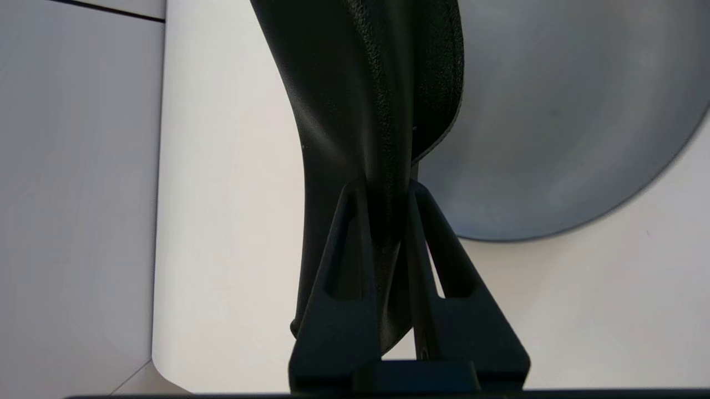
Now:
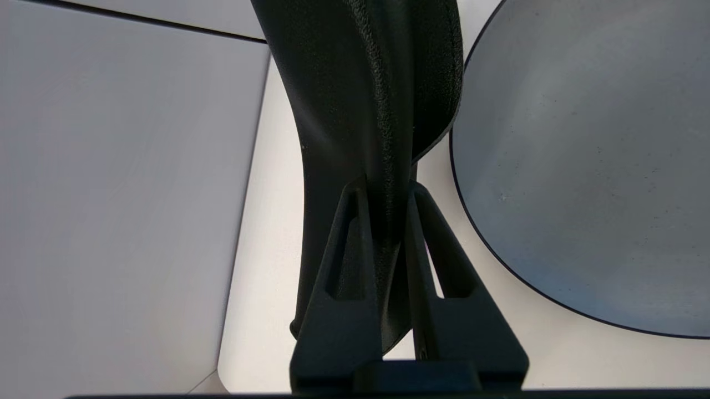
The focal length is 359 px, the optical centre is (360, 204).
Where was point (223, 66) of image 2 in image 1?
[112, 43]
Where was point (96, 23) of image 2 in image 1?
out of view
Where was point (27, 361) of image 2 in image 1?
out of view
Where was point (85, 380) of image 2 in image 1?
out of view
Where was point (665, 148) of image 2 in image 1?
[500, 84]
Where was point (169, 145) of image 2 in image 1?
[61, 122]
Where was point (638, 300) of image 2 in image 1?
[497, 215]
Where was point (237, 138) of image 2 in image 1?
[140, 117]
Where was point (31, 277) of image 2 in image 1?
out of view
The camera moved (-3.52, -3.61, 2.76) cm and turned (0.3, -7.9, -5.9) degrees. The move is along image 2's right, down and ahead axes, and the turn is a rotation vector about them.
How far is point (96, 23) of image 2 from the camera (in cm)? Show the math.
Same point in image 1: out of view, so can't triangulate
Estimated depth ≈ 18.7 cm
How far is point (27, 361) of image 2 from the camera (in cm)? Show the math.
Same point in image 1: out of view, so can't triangulate
Estimated depth ≈ 23.4 cm
